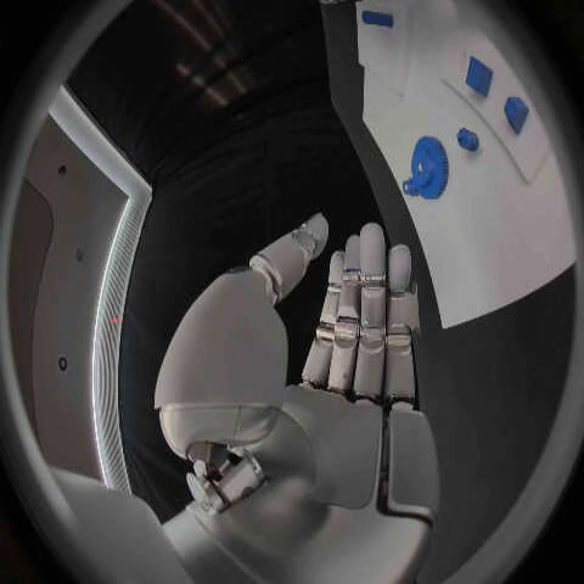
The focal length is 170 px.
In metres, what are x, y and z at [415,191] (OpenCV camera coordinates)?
(0.156, -0.104, 0.164)

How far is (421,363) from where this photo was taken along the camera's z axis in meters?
0.243

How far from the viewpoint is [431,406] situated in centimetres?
19.8

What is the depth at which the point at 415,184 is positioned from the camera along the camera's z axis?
6.04 inches

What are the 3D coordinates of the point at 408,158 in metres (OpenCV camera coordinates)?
(0.169, -0.159, 0.180)

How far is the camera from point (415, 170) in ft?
0.476

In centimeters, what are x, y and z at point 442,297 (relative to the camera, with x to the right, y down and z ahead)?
(19.4, 0.5, 16.5)

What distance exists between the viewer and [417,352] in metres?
0.258

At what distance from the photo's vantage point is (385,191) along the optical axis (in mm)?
318

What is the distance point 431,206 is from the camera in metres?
0.157

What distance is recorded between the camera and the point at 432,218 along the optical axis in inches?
6.33

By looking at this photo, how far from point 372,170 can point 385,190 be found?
7.7 cm

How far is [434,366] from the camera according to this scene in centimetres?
19.8
